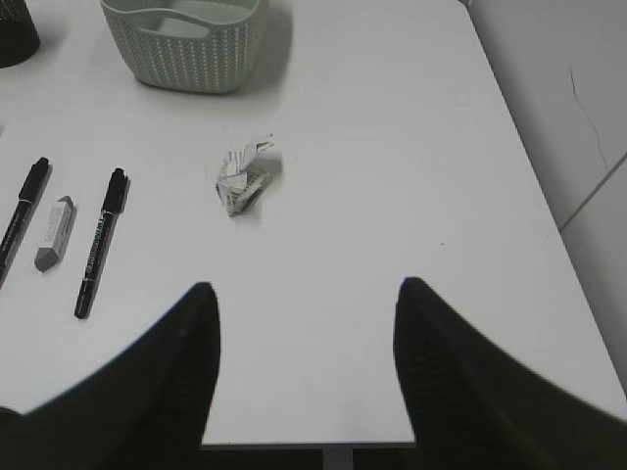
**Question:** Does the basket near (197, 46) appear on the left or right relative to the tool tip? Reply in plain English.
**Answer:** Aligning the TCP with the basket near (197, 46) requires a shift to the left.

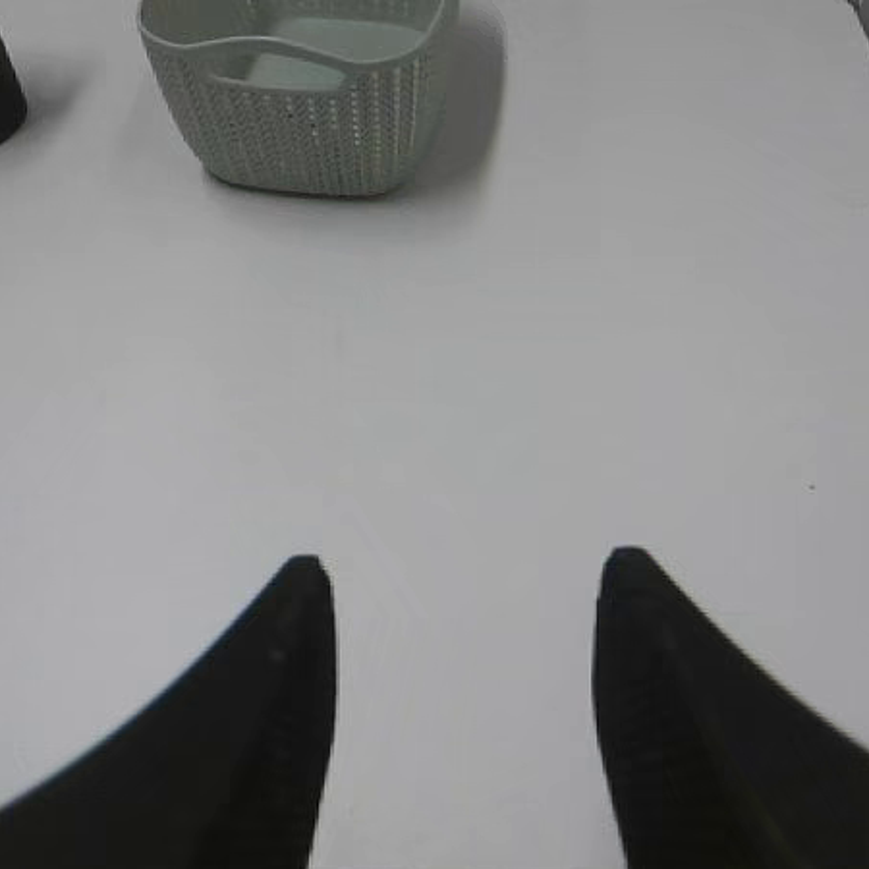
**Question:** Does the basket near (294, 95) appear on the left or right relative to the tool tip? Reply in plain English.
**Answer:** Aligning the TCP with the basket near (294, 95) requires a shift to the left.

